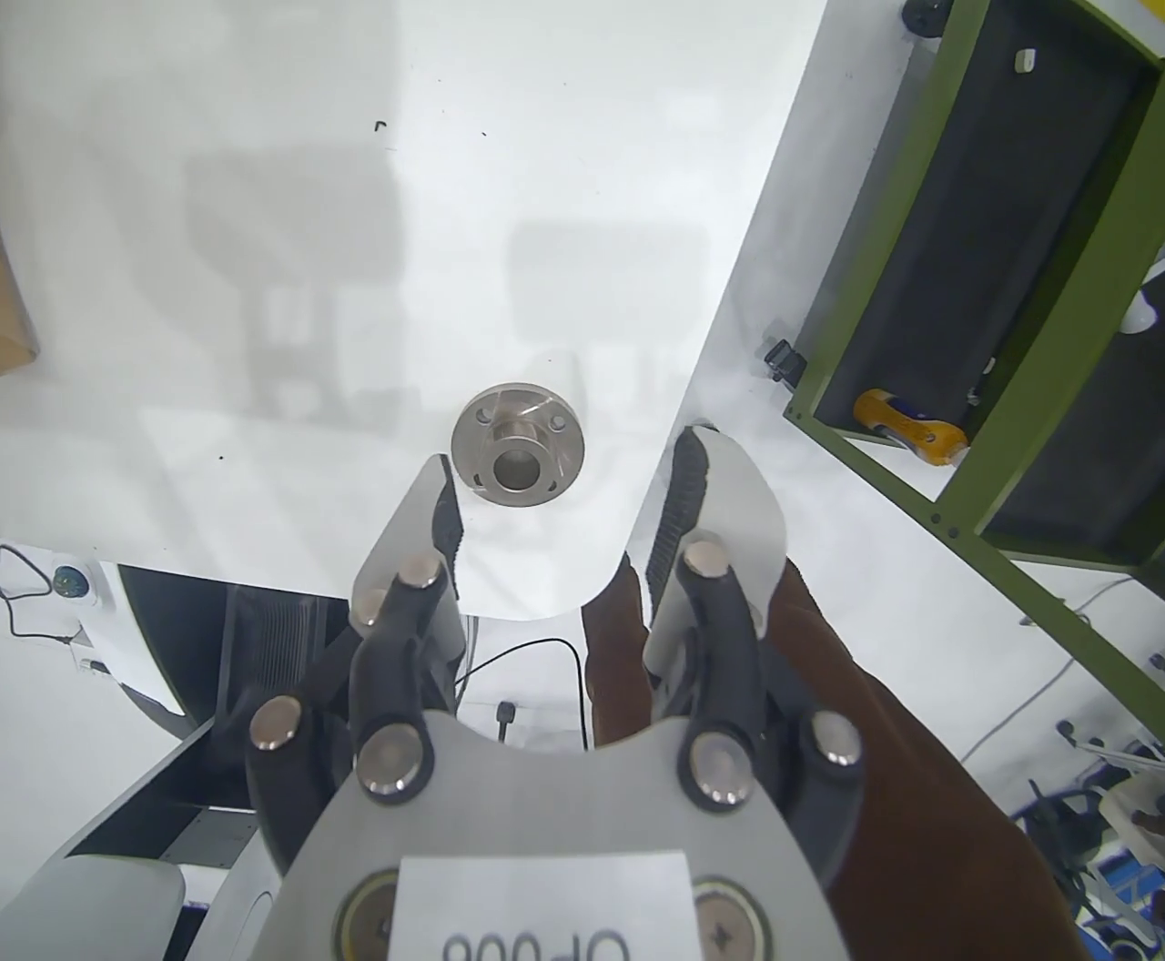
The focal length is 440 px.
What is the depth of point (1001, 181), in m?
0.577
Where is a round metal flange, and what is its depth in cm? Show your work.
Location: (515, 449)
Edges: (450, 445), (583, 445)
Size in pixels = 583 - 450 = 133 px
True size: about 5.6 cm
Depth = focal length * true size / size in pixels = 440 * 5.6 / 133 = 18.5 cm
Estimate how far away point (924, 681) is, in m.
1.331
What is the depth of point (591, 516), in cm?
21.2
